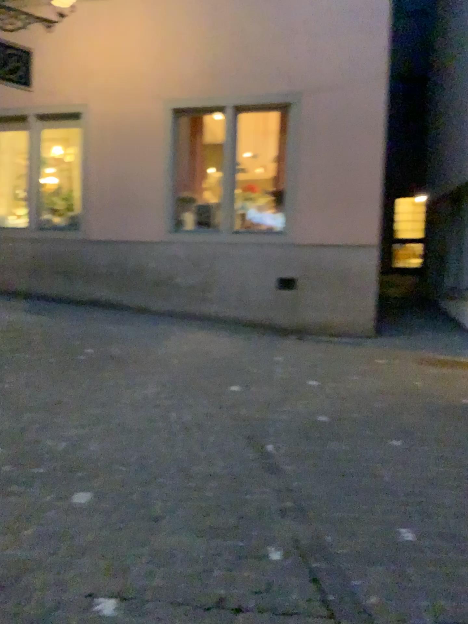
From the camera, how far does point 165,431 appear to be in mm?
3473

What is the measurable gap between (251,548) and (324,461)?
1059 mm

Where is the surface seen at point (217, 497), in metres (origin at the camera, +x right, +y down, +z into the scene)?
(-0.08, 0.98, 2.66)

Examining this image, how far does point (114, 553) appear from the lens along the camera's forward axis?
2133 mm

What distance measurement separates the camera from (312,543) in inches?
91.0

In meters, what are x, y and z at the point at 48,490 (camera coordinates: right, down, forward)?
(-0.92, 0.92, 2.59)

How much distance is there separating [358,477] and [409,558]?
29.5 inches

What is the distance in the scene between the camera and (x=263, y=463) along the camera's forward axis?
10.2 ft

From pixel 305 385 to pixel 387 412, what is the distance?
872 mm

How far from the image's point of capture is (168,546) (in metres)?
2.20

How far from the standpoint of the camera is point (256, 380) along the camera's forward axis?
16.0 ft

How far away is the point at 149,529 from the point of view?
7.62 ft

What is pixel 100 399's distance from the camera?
13.0ft

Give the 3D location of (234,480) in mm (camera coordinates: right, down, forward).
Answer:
(5, 965, 2871)

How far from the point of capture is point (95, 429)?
134 inches

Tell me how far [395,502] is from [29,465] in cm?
196
